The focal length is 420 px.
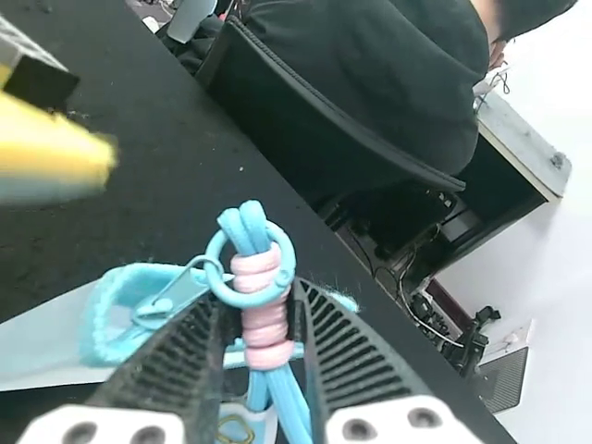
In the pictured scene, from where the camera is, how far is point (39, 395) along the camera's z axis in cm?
26.9

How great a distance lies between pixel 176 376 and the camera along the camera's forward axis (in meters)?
0.088

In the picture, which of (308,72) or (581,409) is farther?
(581,409)

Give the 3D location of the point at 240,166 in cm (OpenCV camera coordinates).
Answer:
(-6.2, -6.3, 51.3)

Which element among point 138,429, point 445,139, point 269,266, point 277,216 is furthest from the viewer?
point 445,139

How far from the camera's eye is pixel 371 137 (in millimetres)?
617

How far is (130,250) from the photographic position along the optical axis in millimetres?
368

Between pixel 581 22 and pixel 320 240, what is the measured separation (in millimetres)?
1913

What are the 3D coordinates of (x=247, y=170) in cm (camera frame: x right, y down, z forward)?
(-5.4, -5.9, 51.7)

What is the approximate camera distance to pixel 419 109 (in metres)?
0.628

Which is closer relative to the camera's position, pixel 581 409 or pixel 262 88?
pixel 262 88

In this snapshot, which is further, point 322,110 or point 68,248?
point 322,110

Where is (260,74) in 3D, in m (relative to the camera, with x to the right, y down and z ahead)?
(-0.042, -0.196, 0.570)

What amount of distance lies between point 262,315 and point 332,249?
0.399 meters

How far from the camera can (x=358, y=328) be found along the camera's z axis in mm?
104

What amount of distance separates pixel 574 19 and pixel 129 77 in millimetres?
1995

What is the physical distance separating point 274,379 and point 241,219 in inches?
1.90

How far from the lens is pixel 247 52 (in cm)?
55.9

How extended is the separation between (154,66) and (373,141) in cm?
31.7

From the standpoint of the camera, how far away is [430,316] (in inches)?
80.02

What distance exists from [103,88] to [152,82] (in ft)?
0.222

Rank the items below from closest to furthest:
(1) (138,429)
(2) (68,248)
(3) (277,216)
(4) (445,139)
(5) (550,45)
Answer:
(1) (138,429) → (2) (68,248) → (3) (277,216) → (4) (445,139) → (5) (550,45)

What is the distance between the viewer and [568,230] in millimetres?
1790
